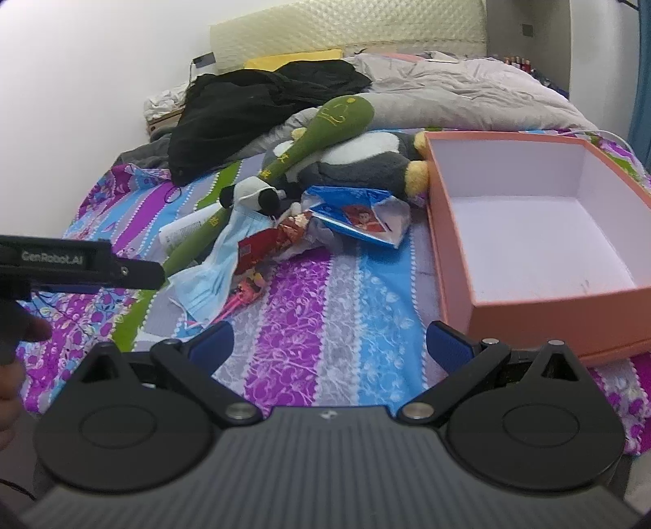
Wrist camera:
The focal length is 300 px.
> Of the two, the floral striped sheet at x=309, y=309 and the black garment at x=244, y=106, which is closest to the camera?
the floral striped sheet
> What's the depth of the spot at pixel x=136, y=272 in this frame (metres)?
about 0.153 m
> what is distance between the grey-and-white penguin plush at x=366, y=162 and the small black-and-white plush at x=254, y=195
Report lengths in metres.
about 0.166 m
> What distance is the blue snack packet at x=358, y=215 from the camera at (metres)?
about 0.421 m
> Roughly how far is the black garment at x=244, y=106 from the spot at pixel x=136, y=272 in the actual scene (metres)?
about 0.613 m
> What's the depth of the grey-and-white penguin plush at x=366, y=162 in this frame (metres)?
about 0.422 m
